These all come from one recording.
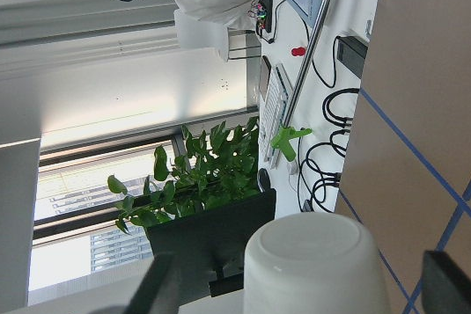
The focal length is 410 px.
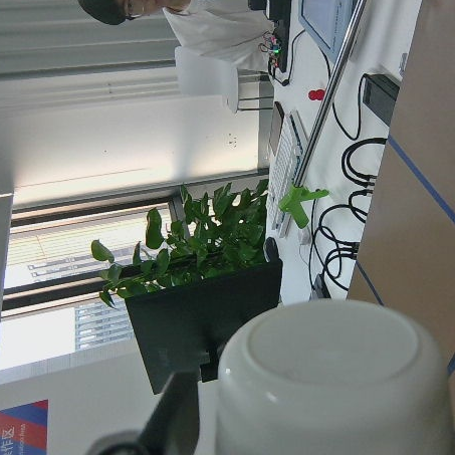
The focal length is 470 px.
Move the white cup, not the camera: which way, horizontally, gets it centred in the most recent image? left
